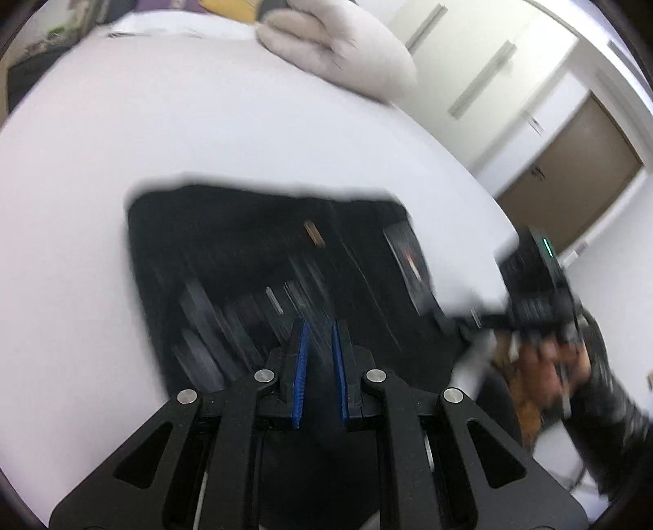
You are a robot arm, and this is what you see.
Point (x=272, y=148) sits 33.1 cm from the camera.
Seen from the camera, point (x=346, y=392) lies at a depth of 7.6 cm.
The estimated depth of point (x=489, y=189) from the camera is 225.1 cm.
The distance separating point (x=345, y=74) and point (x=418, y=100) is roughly 184.8 cm.
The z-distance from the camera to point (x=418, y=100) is 205.8 cm.
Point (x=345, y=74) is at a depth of 77.5 cm.
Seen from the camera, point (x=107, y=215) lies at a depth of 15.8 cm.
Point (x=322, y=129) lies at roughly 46.5 cm from the camera.
